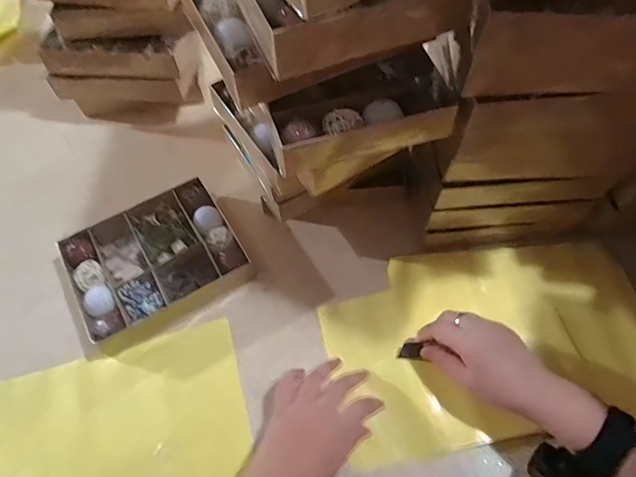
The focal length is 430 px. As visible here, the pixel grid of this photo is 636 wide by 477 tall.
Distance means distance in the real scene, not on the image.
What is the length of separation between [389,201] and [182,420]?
39.0cm

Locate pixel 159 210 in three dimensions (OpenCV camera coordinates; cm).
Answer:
(-21.4, -3.8, 57.9)

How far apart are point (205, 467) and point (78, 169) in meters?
0.493

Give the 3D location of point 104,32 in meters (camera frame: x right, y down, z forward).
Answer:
(-0.305, -0.294, 0.611)

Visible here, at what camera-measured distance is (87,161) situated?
0.696 meters

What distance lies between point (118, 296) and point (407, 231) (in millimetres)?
398

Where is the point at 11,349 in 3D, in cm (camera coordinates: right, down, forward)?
(-37.8, 13.7, 52.9)

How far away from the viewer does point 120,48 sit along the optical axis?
62.5 cm

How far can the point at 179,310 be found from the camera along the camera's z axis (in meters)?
0.532

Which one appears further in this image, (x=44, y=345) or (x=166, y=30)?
(x=166, y=30)

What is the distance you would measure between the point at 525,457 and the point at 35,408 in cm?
54.2

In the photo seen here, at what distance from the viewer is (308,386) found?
0.453 m

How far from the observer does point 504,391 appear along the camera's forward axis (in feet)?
1.356

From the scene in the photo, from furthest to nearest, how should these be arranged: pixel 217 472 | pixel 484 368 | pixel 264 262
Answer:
pixel 264 262, pixel 217 472, pixel 484 368

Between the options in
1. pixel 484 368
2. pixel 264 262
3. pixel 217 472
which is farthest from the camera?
pixel 264 262

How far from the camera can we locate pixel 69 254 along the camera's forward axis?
0.558m

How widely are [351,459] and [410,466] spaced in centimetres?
6.3

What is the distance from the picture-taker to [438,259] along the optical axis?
0.558 metres

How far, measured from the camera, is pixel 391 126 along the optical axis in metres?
0.394

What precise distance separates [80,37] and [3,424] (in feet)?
1.676

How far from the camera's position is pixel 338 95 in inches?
15.62

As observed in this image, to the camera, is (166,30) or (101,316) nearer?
(101,316)

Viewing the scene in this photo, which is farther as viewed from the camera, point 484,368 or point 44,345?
point 44,345
